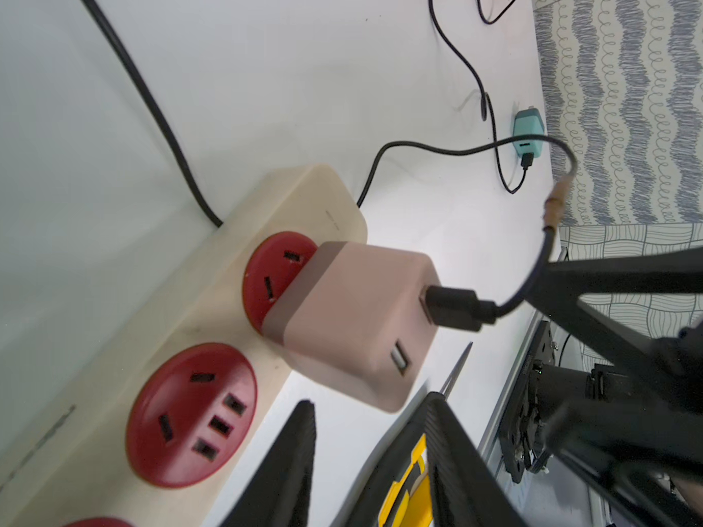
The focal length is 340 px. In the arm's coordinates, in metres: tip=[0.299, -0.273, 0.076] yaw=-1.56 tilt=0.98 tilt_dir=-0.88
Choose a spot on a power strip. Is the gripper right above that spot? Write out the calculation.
Power strip: pixel (60, 478)
Spot straight below the gripper: (358, 411)
Gap right in the picture ≈ -0.059 m
Gap up in the picture ≈ -0.005 m
Picture right, in the arm's axes = (cos(yaw), sin(yaw)) = (cos(-1.56), sin(-1.56)) = (0.011, -1.000)
Picture up, in the arm's axes = (-sin(yaw), cos(yaw)) = (1.000, 0.011)
Move = gap right * picture right + gap up * picture up = -0.059 * (0.011, -1.000) + (-0.005) * (1.000, 0.011) = (-0.006, 0.059) m
Target = tip + move = (0.299, -0.273) + (-0.006, 0.059) = (0.293, -0.214) m
Distance to move = sqrt((-0.006)^2 + 0.059^2) = 0.059 m
Lined up (within 0.02 m)? 0.059 >= 0.02, so no
